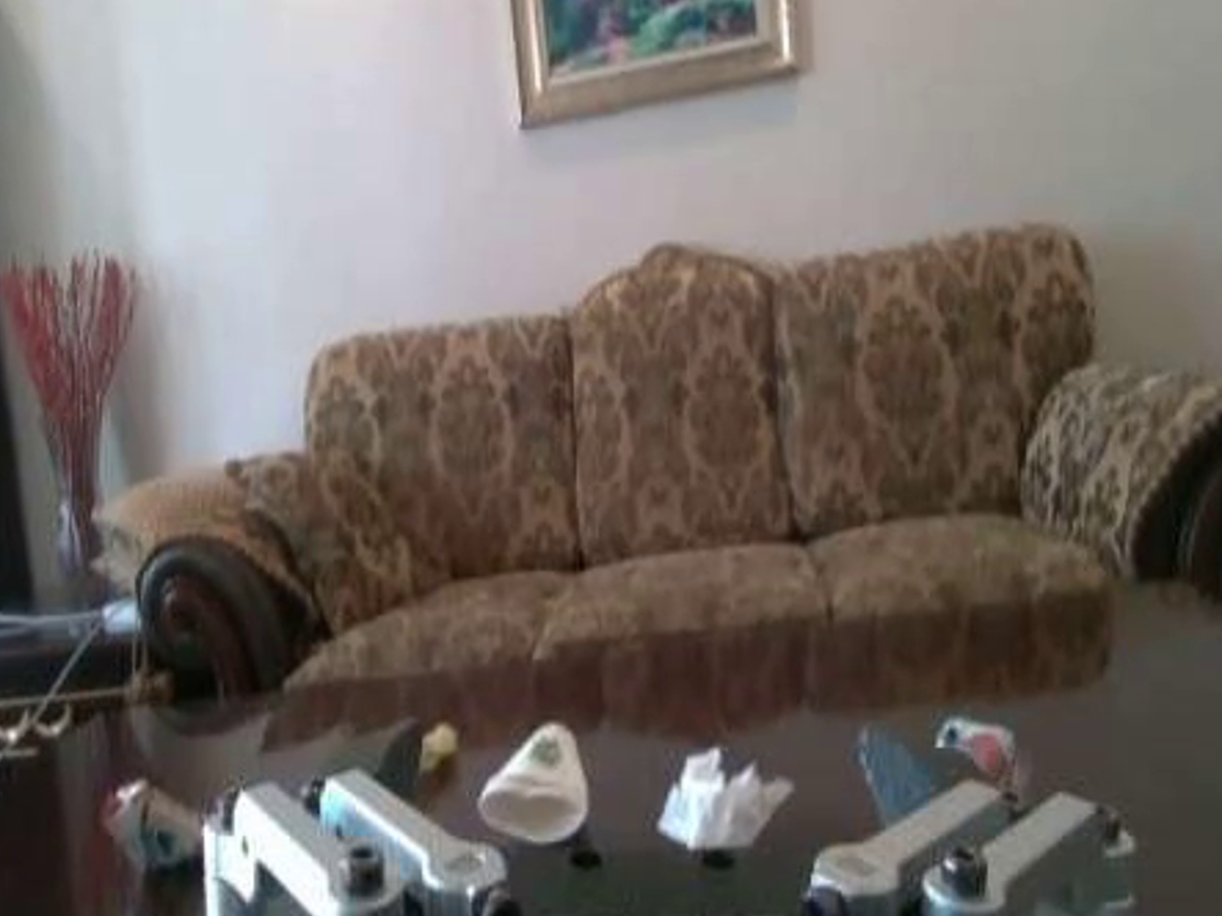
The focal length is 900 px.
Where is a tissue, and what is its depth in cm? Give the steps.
Position in the image: (707, 812)
Edge pixels: (673, 784), (764, 826)
Apparent span = sqrt((764 - 673)^2 + (826 - 784)^2) = 100 px
Physical span: about 8.4 cm
Depth = focal length * physical span / apparent span = 900 * 8.4 / 100 = 75.6 cm
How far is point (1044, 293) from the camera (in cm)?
213.1
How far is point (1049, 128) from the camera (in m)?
2.402
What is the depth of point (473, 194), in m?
2.647
